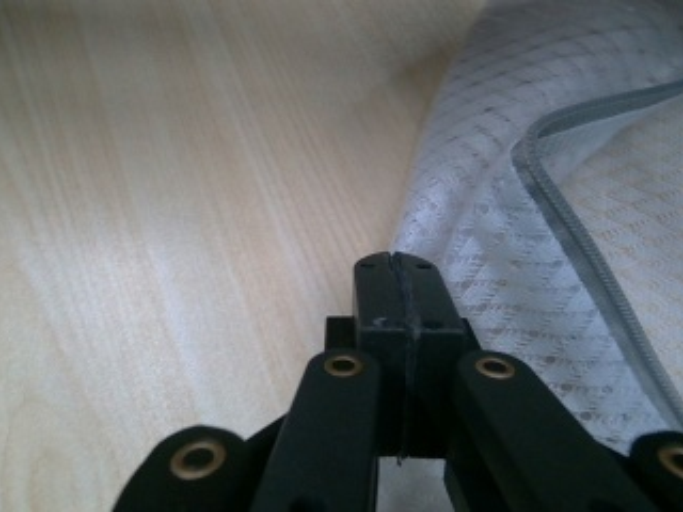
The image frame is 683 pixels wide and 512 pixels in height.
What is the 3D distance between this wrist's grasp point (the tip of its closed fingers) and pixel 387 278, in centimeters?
2.4

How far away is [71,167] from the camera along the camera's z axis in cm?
13.2

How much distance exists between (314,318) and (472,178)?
0.165 feet

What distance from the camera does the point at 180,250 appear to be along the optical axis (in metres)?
0.122

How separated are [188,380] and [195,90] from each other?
0.085 meters

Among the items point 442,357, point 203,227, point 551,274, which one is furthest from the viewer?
point 203,227

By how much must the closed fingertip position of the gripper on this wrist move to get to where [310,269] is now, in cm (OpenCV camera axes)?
(-1.8, -0.3, 0.7)

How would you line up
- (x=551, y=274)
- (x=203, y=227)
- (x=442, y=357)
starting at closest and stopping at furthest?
(x=442, y=357)
(x=551, y=274)
(x=203, y=227)

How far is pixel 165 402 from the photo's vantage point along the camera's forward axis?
10.9cm

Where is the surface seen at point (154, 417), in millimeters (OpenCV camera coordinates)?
(-44, 38, 108)

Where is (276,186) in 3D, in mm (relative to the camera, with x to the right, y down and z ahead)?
(-18, -19, 127)

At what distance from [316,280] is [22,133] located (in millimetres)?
99

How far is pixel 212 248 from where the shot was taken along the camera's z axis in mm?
122

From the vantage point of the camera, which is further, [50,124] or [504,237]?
[50,124]

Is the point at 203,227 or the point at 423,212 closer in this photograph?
the point at 423,212

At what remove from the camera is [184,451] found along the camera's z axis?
57mm

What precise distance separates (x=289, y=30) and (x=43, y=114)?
3.09 inches

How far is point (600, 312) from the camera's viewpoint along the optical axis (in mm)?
90

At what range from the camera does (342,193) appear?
12.6 cm

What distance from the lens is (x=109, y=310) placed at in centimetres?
11.7

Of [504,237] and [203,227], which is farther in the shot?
[203,227]

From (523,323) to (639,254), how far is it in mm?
46

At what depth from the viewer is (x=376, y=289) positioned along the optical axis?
0.279 ft

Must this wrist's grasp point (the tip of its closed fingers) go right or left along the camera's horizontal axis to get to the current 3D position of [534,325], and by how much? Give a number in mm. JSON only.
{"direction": "right", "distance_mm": 29}

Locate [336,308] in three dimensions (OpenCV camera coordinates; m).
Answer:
(-0.001, 0.013, 0.115)

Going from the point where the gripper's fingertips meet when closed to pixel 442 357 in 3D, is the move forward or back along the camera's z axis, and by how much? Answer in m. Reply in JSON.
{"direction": "back", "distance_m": 0.039}

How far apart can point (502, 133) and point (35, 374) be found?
0.128m
